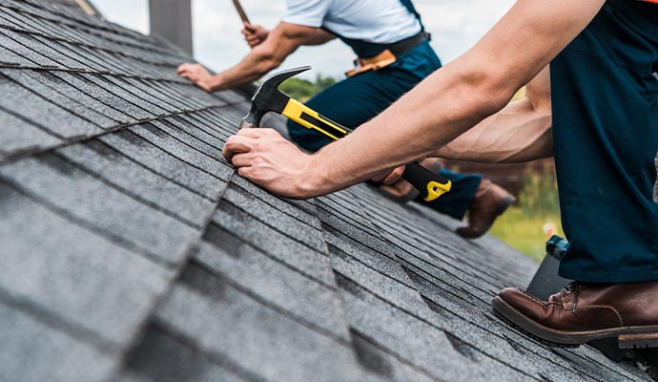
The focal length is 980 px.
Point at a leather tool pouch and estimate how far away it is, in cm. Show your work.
Position in the image: (372, 63)
Opposite edges: (345, 73), (394, 55)
Span in pixels = √((394 - 345)² + (73 - 55)²) = 52 px
True span ≈ 16.6 cm
Depth = focal length · true span / span in pixels = 980 · 16.6 / 52 = 312.8 cm
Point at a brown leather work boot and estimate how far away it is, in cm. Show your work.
Position in the image: (485, 209)
Opposite edges: (465, 237), (500, 186)
Span in pixels = √((500 - 465)² + (237 - 186)²) = 62 px
True span ≈ 21.9 cm
Depth = focal length · true span / span in pixels = 980 · 21.9 / 62 = 346.2 cm
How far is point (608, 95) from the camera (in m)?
2.073
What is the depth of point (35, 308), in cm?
137.1
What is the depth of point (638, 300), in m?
2.093
